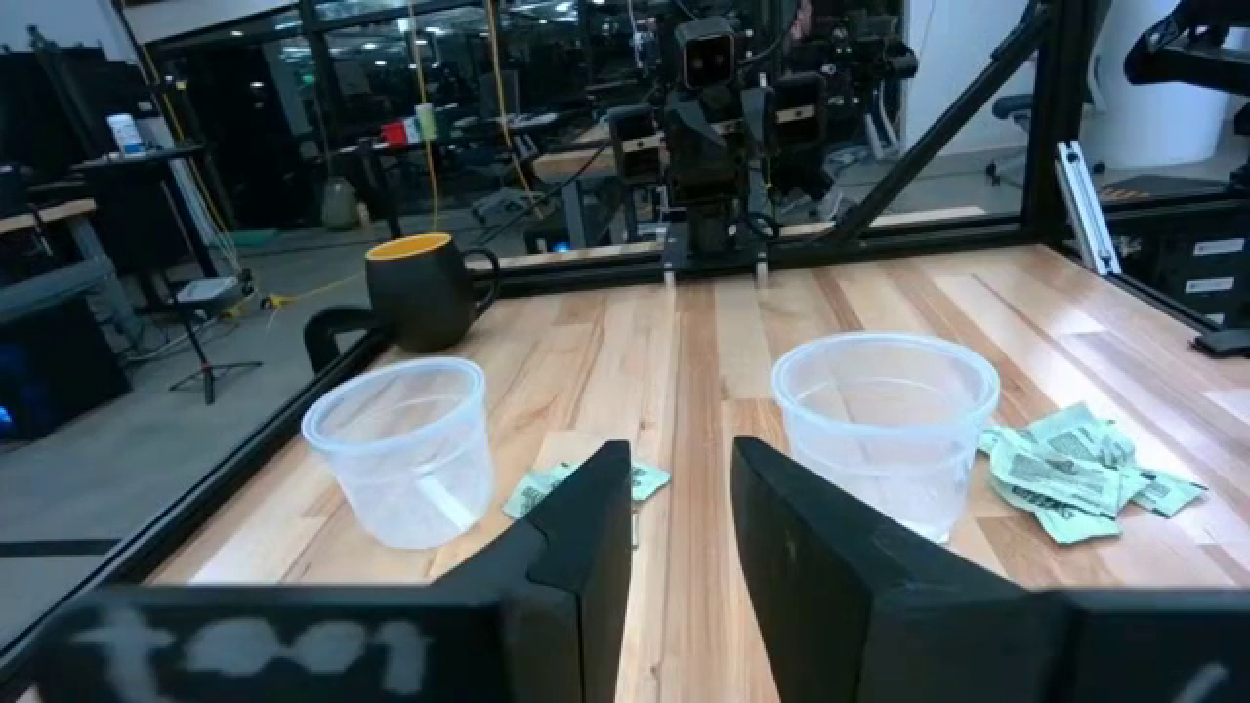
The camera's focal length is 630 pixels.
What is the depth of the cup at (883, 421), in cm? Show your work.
Physical span ≈ 9.7 cm
Opposite edges: (769, 384), (975, 452)
Apparent span = sqrt((975 - 769)^2 + (452 - 384)^2) = 217 px
Depth = focal length * physical span / apparent span = 630 * 9.7 / 217 = 28.2 cm
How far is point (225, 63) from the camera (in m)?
4.55
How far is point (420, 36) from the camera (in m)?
4.33
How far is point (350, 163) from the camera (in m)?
4.74
